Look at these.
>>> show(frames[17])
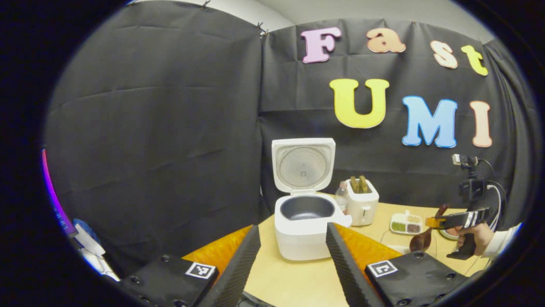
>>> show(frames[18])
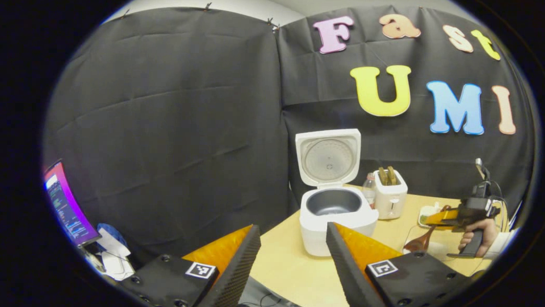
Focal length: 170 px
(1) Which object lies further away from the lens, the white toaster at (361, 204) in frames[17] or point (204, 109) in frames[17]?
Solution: My answer is point (204, 109) in frames[17].
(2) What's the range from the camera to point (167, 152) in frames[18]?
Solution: Close to 700mm.
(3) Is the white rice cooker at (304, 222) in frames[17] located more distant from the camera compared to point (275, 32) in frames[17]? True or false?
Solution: False.
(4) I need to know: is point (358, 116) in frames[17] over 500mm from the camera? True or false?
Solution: True.
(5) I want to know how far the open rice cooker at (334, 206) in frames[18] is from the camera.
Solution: The open rice cooker at (334, 206) in frames[18] sits about 682mm away.
